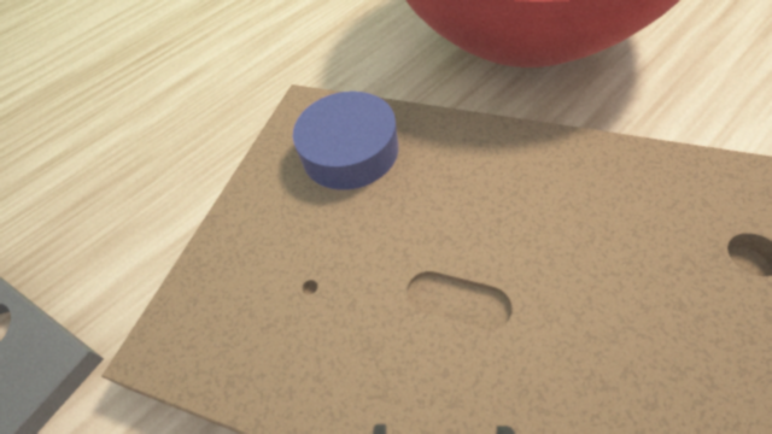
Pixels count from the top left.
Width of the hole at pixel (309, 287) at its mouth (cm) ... 0.6
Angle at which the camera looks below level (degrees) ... 55
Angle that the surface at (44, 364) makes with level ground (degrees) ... 0
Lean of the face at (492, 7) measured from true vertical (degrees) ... 7
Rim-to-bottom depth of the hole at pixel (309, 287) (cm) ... 0.4
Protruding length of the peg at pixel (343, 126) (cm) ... 1.4
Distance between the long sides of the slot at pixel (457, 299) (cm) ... 1.5
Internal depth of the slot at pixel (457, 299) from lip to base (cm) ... 0.3
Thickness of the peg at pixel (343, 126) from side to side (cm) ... 4.1
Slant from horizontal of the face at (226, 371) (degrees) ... 0
